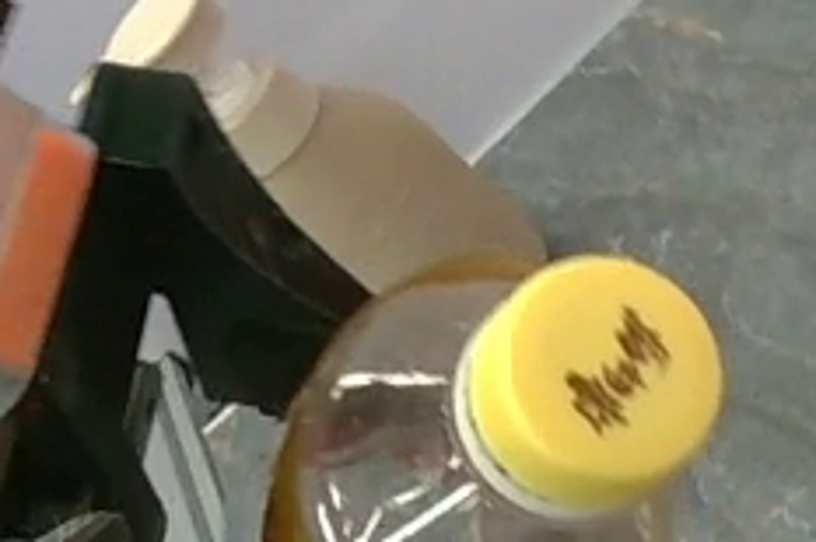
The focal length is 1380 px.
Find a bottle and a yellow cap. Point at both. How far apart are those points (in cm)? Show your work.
Bottle: pixel (495, 428), depth ≈ 16.4 cm
Yellow cap: pixel (597, 375), depth ≈ 16.5 cm
Difference in the image plane ≈ 1.4 cm
Depth difference = 16.5 - 16.4 = 0.1 cm
Distance = √(difference in the image plane² + depth difference²) = √(1.4² + 0.1²) = 1.4 cm
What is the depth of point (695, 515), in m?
0.501
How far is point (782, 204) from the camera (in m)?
0.554
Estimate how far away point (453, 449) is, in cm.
18.1
